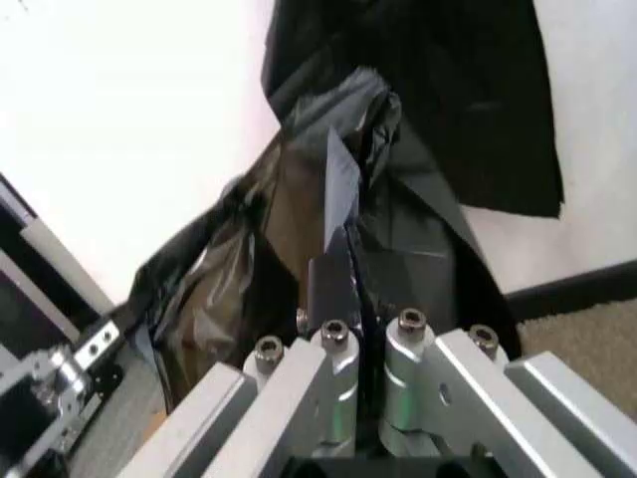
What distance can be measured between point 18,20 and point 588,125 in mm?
819

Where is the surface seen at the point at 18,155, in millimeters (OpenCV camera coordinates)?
(-588, -127, 642)

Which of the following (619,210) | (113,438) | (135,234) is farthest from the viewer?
(113,438)

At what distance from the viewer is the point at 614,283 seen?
1.559 ft

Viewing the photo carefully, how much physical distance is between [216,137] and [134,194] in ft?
0.717

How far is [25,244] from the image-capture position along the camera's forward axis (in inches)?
47.06

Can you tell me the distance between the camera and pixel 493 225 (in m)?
0.482

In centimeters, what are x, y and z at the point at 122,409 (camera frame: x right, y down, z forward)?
(-64.1, 42.5, 108.3)

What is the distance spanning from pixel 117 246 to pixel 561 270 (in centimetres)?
83.7

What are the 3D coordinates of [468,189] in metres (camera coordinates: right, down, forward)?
(0.202, -0.050, 0.420)

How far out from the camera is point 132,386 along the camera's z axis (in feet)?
3.750

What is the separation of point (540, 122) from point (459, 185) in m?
0.109

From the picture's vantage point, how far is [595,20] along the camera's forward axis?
0.346 m

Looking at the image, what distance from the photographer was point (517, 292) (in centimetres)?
52.6

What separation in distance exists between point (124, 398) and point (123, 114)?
2.889 feet

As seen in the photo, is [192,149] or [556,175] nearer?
[556,175]

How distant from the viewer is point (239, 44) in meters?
0.443

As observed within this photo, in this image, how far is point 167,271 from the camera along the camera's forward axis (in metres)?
0.250

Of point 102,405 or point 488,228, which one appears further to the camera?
point 102,405

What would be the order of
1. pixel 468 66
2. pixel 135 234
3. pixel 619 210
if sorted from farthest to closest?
pixel 135 234
pixel 619 210
pixel 468 66

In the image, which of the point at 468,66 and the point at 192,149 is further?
the point at 192,149

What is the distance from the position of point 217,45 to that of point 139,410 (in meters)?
0.940

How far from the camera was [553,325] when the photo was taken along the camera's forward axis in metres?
0.511
